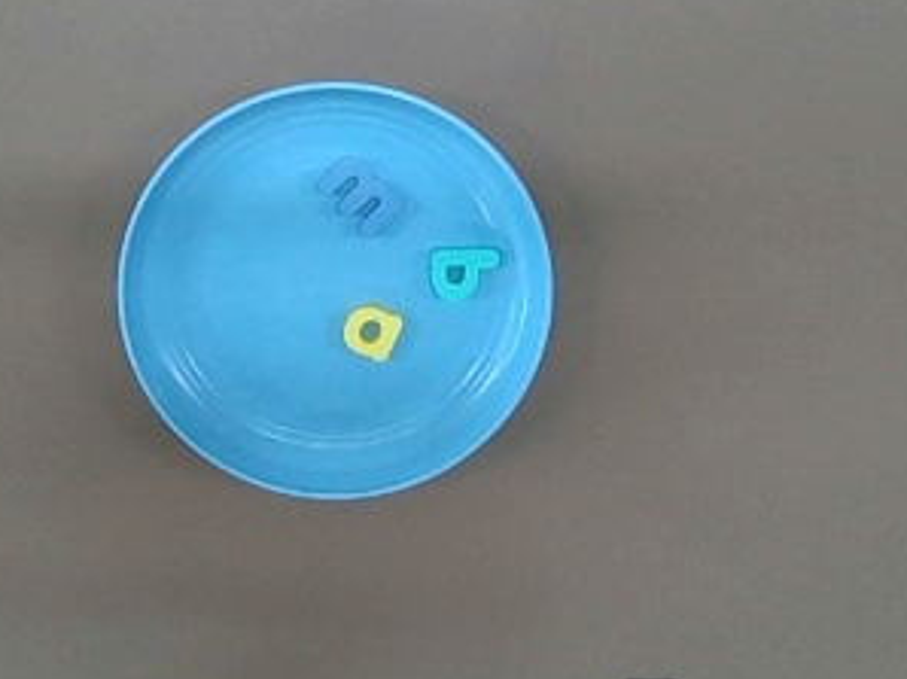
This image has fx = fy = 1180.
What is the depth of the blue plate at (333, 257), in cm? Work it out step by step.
True size ~ 19.6 cm
Edges: (120, 290), (552, 290)
Size in the image = 552 - 120 = 432 px
Distance from the camera = focal length * true size / size in the image = 1180 * 19.6 / 432 = 53.5 cm
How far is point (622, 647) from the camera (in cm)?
61.5
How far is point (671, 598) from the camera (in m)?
0.61
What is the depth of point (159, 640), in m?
0.61
